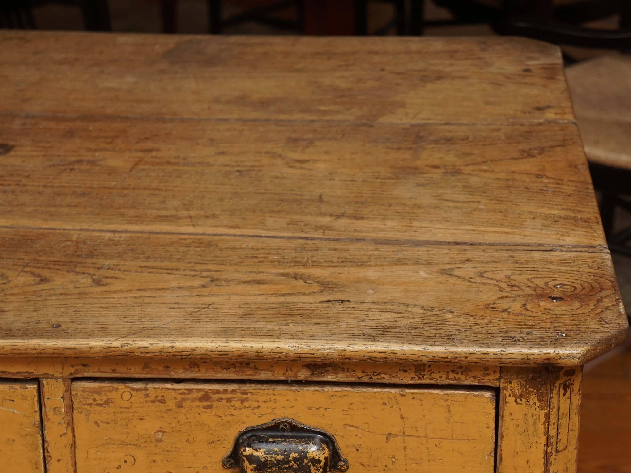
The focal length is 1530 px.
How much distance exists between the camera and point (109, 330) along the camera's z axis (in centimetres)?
108

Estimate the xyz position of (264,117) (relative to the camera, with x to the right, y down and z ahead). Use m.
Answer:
(-0.06, -0.13, 1.72)

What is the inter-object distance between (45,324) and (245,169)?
45 centimetres

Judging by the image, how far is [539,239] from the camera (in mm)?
1254

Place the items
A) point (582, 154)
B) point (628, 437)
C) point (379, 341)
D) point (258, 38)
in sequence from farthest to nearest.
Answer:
1. point (628, 437)
2. point (258, 38)
3. point (582, 154)
4. point (379, 341)

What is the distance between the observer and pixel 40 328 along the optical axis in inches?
42.8

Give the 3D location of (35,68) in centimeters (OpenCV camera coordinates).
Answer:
(-37, -22, 201)

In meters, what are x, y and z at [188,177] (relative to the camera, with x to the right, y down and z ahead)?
(-0.12, -0.06, 1.47)

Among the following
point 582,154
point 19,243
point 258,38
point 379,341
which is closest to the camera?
point 379,341

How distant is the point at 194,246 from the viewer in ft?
4.14

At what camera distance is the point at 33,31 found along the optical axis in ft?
7.41

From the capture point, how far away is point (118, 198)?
4.61 feet

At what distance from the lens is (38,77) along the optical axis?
195 cm

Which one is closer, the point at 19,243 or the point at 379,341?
the point at 379,341

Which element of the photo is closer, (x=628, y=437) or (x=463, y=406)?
(x=463, y=406)

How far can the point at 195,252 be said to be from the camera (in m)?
1.24

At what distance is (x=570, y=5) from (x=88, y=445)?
3086 millimetres

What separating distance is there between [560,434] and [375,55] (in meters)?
1.00

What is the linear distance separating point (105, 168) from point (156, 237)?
245mm

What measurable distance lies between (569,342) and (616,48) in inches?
61.3

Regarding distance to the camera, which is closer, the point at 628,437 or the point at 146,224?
the point at 146,224

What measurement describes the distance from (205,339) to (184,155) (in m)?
0.53

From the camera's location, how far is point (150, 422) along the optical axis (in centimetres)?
118
